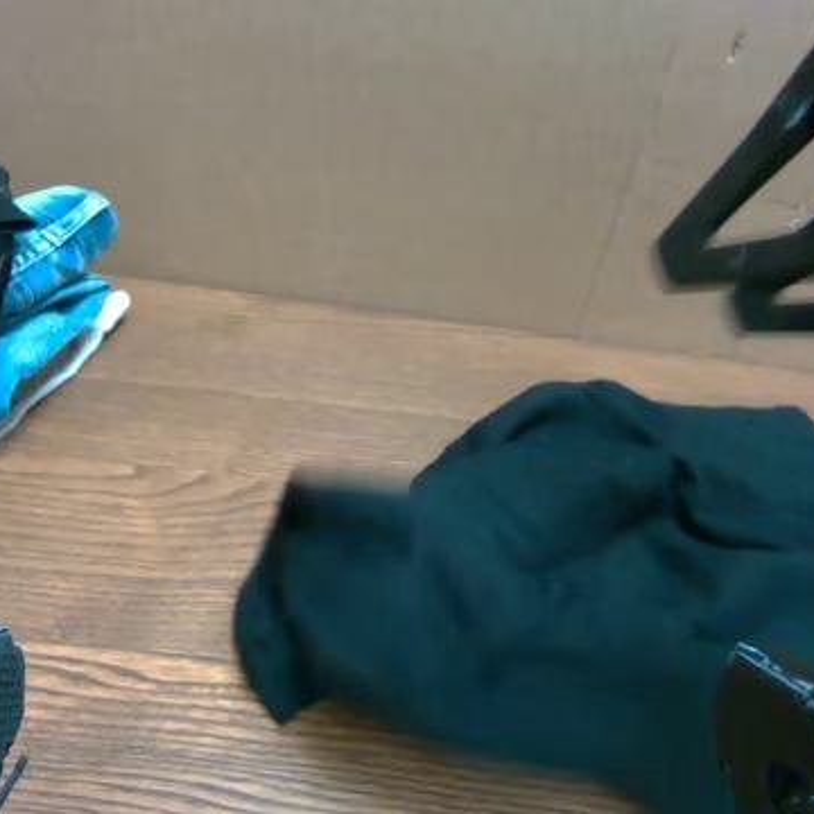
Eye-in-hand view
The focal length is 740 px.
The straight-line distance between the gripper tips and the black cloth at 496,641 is 7.8 in.
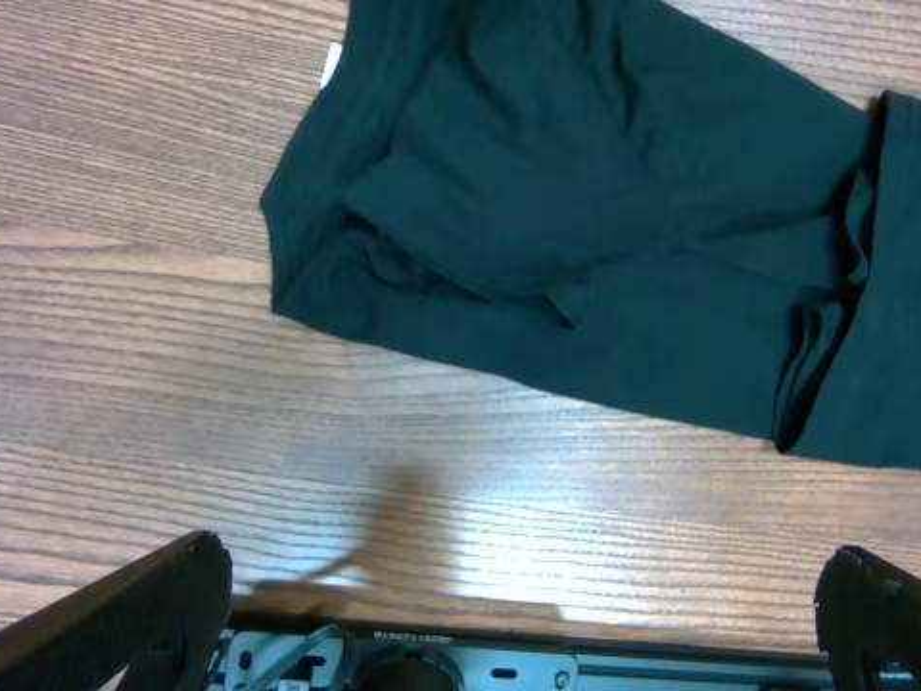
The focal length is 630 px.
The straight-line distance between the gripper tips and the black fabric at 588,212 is 11.8 in.
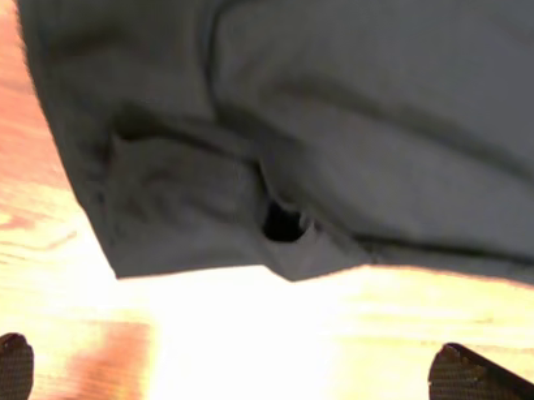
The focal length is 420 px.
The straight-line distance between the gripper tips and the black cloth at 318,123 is 7.5 in.
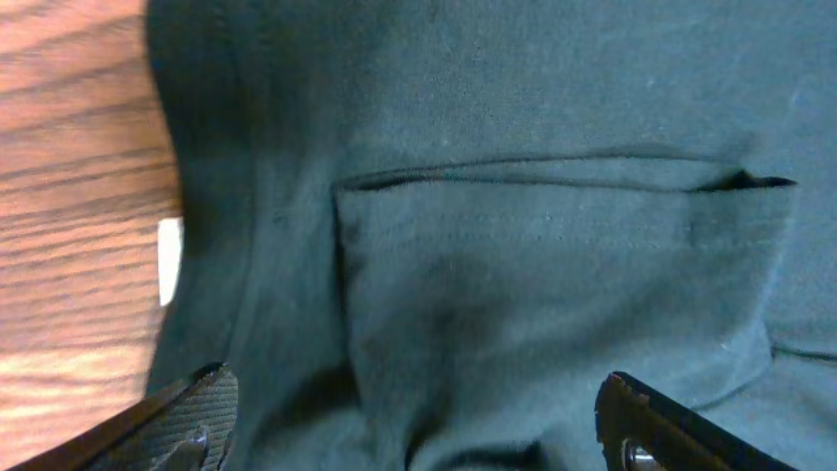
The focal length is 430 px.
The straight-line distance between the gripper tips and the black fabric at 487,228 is 2.5 in.
